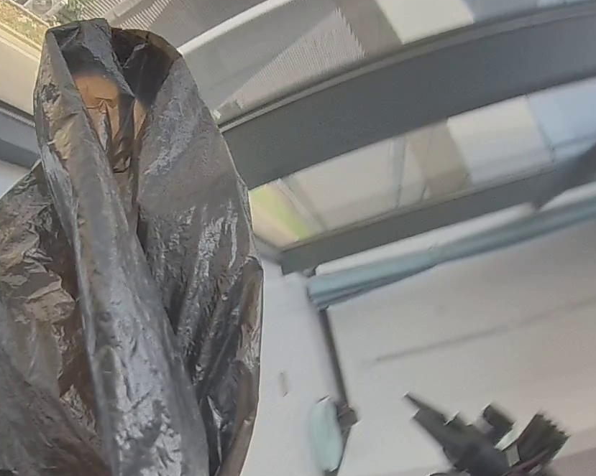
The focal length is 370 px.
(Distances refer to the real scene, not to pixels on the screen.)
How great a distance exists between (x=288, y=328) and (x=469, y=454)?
1.673 metres

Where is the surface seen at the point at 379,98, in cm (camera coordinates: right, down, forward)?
(18.0, -29.6, 81.4)

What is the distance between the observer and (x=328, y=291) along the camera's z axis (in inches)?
112.59

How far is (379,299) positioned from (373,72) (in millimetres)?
2254

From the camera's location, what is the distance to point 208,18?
59.8cm

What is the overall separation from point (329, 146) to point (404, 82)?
8.50 inches

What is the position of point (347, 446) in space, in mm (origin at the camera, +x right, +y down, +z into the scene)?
(386, 1333, 2255)

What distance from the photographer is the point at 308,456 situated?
5.747 feet

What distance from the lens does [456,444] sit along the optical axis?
15.80 inches

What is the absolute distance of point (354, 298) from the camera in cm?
296.6

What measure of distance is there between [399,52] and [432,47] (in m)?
0.073

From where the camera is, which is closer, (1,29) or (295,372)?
(1,29)

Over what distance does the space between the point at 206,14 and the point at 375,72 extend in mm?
388

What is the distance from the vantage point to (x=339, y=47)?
2.614 ft

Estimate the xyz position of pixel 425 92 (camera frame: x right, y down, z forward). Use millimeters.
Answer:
(278, -309, 804)

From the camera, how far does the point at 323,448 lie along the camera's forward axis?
6.243 ft

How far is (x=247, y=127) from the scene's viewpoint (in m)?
0.864

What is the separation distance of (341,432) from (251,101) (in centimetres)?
215.9

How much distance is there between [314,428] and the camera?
1.930 metres
